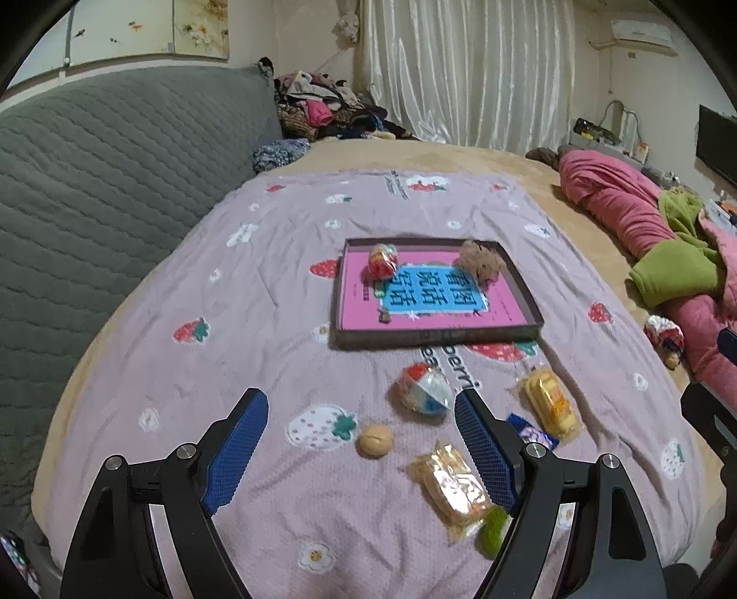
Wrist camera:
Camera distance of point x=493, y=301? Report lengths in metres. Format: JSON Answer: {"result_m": 0.438}
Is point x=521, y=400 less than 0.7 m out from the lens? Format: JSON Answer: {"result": true}
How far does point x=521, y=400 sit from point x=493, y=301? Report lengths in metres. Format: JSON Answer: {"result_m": 0.189}
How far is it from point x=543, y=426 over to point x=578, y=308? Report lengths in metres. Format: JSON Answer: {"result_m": 0.269}
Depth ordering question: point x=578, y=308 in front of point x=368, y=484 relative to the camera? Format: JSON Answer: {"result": false}
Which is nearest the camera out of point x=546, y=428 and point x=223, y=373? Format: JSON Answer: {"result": "point x=546, y=428"}
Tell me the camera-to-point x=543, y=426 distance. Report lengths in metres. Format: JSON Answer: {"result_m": 0.268}
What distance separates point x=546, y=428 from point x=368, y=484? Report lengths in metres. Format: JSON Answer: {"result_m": 0.212}
